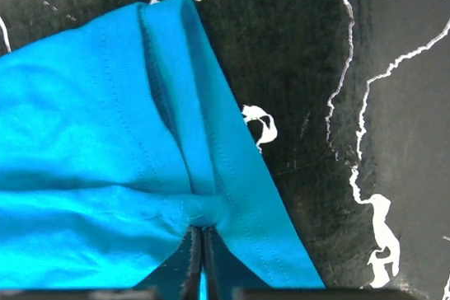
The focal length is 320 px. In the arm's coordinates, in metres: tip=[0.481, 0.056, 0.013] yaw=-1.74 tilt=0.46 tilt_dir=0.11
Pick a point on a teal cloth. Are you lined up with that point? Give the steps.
Teal cloth: pixel (98, 141)
Spot straight below the gripper: (203, 232)
Offset right in the image ≈ -0.042 m
Offset up in the image ≈ 0.044 m
Image right, in the arm's axes = (cos(yaw), sin(yaw)) = (cos(-1.74), sin(-1.74)) = (-0.168, -0.986)
Image up, in the arm's axes = (-sin(yaw), cos(yaw)) = (0.986, -0.168)
Move = offset right * image right + offset up * image up = -0.042 * (-0.168, -0.986) + 0.044 * (0.986, -0.168) = (0.050, 0.034) m
New position = tip + move = (0.481, 0.056) + (0.050, 0.034) = (0.531, 0.090) m
Distance to move = sqrt(0.050^2 + 0.034^2) = 0.060 m
Lined up (within 0.02 m)? 0.060 >= 0.02, so no
